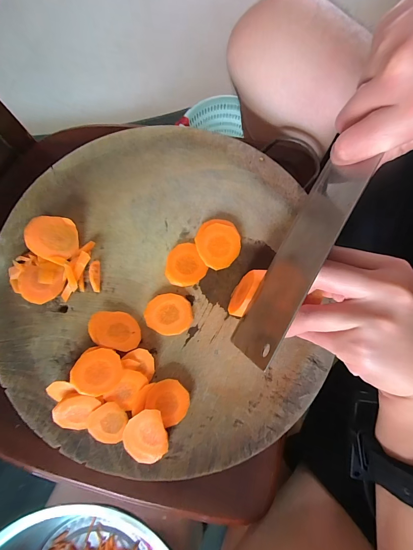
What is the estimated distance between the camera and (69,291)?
26.9 centimetres

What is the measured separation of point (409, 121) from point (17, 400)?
1.185 feet

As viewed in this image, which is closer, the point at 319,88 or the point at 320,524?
the point at 320,524

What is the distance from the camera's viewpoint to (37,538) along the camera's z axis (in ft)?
1.574

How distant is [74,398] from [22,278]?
0.121 metres

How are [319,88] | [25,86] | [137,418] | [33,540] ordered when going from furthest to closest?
[25,86], [33,540], [319,88], [137,418]

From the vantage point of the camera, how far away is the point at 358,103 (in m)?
0.174

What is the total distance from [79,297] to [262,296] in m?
0.177

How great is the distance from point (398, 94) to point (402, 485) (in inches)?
9.37

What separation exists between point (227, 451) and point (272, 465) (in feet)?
0.414

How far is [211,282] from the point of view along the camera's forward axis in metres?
0.282

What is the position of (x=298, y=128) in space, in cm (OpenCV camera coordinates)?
(11.2, -17.7, 34.1)

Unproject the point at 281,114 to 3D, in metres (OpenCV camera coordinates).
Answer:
(0.091, -0.195, 0.341)

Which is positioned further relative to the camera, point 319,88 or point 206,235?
point 319,88

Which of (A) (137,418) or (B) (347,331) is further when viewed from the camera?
(A) (137,418)

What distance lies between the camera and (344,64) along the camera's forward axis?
0.985 ft

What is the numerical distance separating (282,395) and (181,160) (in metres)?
0.257

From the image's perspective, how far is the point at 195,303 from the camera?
0.276 metres

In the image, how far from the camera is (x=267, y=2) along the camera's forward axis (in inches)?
12.42

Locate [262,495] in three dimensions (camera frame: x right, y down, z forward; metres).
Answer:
(0.062, 0.243, 0.309)

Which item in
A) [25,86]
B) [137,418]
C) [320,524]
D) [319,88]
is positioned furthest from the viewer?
[25,86]

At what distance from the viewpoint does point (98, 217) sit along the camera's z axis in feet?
0.945

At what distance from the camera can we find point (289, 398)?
261mm
